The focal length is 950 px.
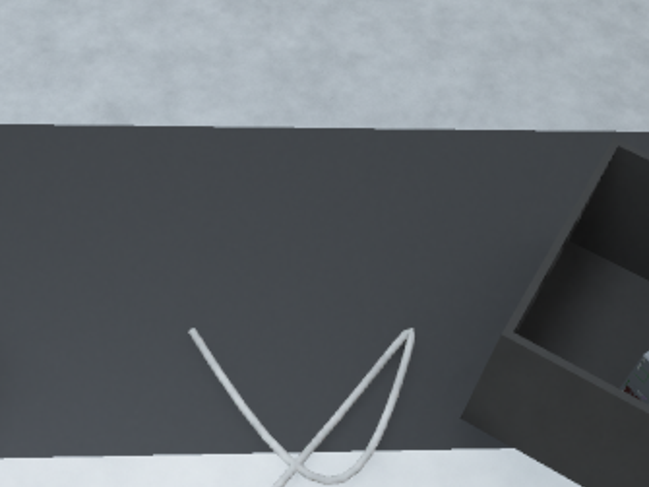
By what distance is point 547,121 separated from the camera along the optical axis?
182.3 centimetres

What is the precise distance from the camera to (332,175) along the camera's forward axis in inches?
31.83

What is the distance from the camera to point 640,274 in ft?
2.53

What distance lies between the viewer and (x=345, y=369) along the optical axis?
700 millimetres

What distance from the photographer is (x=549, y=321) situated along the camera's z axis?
2.425ft

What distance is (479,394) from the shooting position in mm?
650

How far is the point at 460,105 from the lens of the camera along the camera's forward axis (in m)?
1.82
